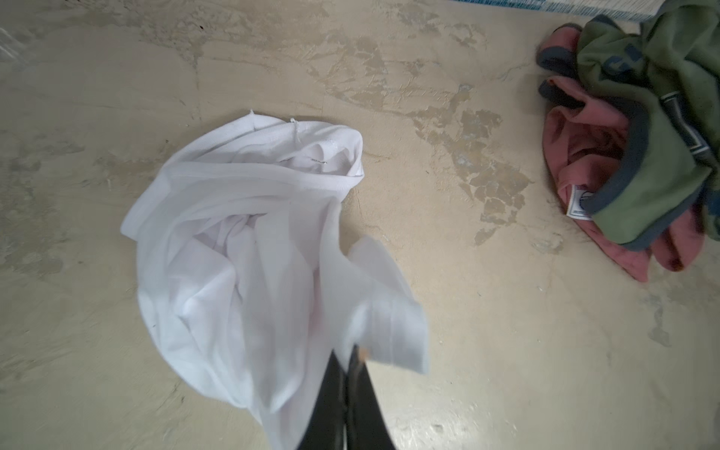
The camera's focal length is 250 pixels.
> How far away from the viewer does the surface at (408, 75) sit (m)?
I'd say 0.328 m.
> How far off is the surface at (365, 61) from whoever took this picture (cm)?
The surface at (365, 61) sits about 32.2 cm away.
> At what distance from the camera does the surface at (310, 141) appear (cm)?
Estimated at 25.9 cm.
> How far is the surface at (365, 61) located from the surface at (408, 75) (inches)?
Best guess: 2.3 in.
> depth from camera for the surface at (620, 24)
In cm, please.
Estimated at 42.9 cm.
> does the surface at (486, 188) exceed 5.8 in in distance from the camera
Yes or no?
Yes
